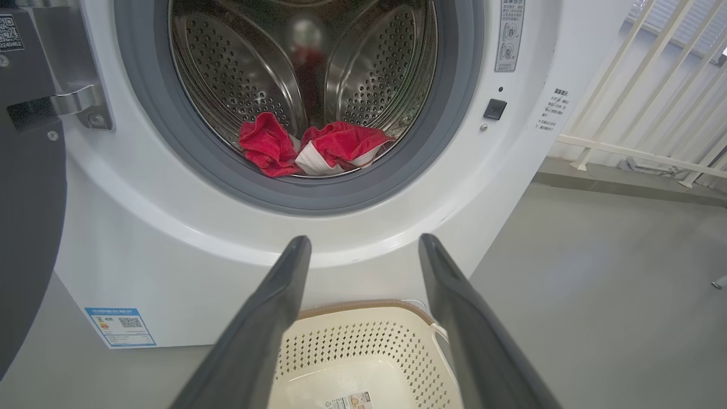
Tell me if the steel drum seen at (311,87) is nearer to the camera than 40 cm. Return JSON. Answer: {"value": false}
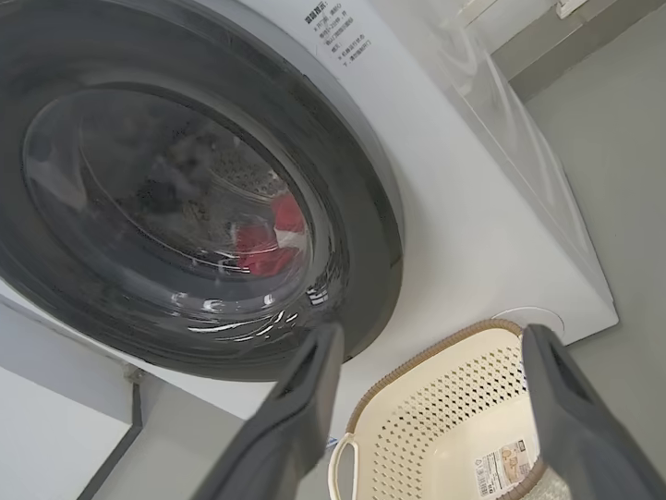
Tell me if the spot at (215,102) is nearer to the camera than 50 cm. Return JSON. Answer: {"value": true}
